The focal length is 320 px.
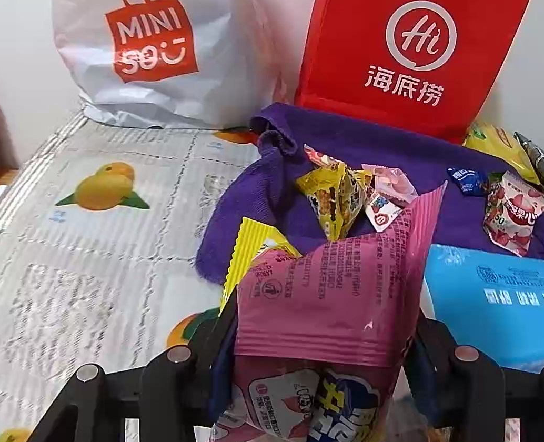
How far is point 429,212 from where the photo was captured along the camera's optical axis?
8.9cm

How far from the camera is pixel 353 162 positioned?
33.6 cm

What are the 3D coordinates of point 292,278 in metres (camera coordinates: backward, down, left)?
(-0.089, 0.016, -0.005)

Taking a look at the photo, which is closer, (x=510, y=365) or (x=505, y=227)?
(x=510, y=365)

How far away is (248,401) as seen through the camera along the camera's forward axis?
0.09 m

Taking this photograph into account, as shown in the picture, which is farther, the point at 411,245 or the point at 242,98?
the point at 242,98

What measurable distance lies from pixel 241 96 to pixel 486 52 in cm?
28.6

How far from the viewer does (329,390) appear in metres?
0.09

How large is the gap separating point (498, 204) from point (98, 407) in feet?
1.13

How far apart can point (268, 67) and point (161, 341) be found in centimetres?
29.1

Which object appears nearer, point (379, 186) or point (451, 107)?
point (379, 186)

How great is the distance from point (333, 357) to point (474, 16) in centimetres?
36.8

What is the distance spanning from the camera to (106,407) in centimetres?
6.6

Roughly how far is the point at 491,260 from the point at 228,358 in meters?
0.17

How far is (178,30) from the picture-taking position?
0.840ft

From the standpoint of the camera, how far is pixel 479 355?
0.224 ft

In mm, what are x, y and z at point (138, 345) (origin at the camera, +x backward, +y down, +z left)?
(-167, 71, 79)

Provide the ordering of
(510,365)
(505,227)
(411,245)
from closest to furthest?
1. (411,245)
2. (510,365)
3. (505,227)

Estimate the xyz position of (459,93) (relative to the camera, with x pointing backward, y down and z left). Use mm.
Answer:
(-315, -152, -218)

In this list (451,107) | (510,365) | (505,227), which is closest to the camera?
(510,365)

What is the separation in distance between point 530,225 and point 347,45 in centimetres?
26.9

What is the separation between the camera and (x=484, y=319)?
0.14 m

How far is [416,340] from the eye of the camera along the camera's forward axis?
0.08m
